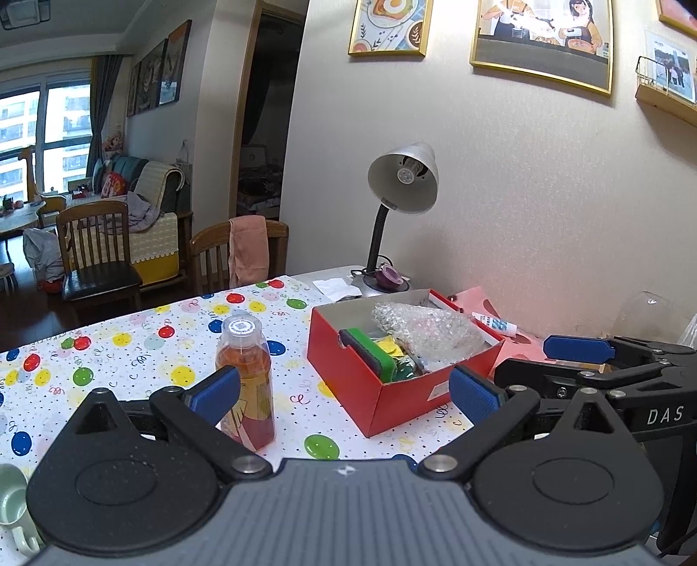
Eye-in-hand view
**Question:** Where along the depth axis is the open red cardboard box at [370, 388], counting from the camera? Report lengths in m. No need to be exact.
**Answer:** 0.4 m

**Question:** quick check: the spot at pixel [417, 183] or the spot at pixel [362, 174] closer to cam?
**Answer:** the spot at pixel [417, 183]

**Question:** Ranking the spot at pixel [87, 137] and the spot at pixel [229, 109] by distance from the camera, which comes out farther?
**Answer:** the spot at pixel [87, 137]

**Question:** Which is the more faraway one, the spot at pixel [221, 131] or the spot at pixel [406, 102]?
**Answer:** the spot at pixel [221, 131]

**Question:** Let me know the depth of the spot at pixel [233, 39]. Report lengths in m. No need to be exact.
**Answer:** 1.6 m

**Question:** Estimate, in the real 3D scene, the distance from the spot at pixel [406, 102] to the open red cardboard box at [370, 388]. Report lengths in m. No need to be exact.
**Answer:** 0.8 m

